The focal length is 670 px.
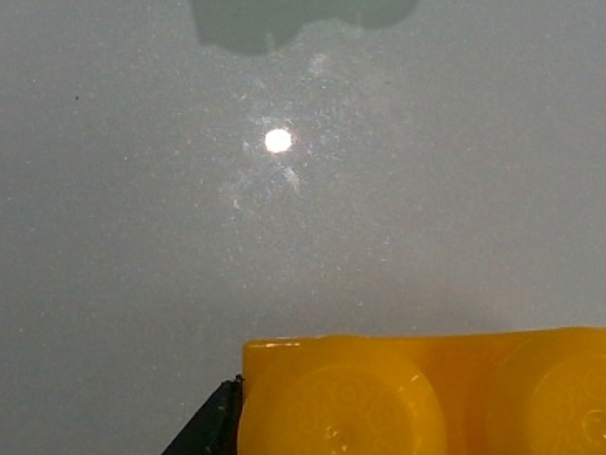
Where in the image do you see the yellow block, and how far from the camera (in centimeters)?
[462,439], 8.5 centimeters

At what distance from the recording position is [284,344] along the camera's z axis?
9.0 cm

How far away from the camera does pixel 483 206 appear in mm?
161

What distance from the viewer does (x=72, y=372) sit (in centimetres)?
15.4

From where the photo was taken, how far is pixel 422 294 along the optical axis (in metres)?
0.154

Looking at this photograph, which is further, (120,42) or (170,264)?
(120,42)

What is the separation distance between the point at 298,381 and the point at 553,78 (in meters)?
0.127

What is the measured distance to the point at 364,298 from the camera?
6.08 inches

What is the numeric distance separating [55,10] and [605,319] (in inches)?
6.56

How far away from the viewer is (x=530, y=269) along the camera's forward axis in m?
0.154

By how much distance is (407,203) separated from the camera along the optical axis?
162 millimetres

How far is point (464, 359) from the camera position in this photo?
0.088 metres

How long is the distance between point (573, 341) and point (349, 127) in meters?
0.100

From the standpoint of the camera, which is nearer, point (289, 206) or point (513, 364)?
point (513, 364)

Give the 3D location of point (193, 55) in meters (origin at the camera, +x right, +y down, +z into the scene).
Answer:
(-0.029, -0.046, 0.182)

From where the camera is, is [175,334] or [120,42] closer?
[175,334]

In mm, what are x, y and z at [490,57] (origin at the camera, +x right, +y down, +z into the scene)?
(51, -46, 176)
